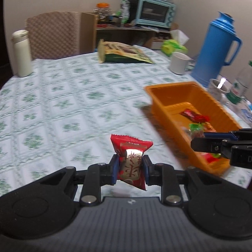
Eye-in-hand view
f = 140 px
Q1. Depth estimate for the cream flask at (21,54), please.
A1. 37.8 cm

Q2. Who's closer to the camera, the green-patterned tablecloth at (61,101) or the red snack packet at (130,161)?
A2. The red snack packet

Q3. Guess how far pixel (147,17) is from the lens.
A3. 105.0 cm

